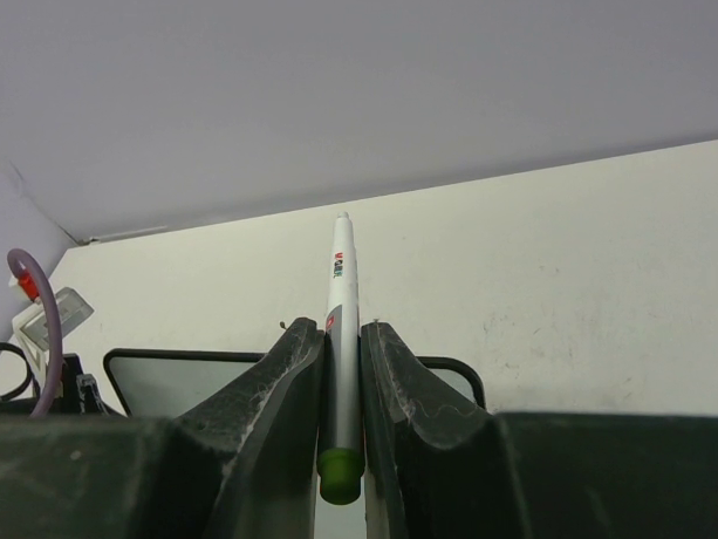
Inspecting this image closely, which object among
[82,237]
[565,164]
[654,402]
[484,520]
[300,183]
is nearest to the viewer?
[484,520]

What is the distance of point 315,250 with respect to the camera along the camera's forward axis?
2.340 feet

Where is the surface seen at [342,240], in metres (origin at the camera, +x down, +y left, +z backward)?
(-0.011, 0.006, -0.187)

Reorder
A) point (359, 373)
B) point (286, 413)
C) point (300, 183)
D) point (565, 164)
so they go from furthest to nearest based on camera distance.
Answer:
1. point (300, 183)
2. point (565, 164)
3. point (359, 373)
4. point (286, 413)

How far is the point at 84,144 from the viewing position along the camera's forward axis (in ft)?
2.502

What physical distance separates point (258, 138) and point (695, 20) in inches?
20.63

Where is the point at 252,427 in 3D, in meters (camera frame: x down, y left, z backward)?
(0.022, 0.015, -0.071)

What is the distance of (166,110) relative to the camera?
2.265 ft

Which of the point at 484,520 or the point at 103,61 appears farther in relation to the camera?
the point at 103,61

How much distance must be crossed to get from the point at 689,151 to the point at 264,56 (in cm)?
52.4

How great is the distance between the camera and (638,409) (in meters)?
0.443

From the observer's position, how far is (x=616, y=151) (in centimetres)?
64.6

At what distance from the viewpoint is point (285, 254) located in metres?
0.730

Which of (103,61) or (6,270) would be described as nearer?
(103,61)

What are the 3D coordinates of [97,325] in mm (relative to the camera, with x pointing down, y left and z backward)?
(85, 399, -767)

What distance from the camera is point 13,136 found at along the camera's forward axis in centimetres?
76.8

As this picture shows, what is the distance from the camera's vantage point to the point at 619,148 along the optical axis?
641mm

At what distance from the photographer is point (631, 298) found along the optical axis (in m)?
0.512

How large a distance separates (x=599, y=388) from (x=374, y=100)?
414mm

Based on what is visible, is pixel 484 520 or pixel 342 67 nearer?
pixel 484 520

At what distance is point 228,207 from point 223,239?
5.9 cm

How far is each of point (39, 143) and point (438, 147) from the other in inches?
24.04

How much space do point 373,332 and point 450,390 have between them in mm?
38
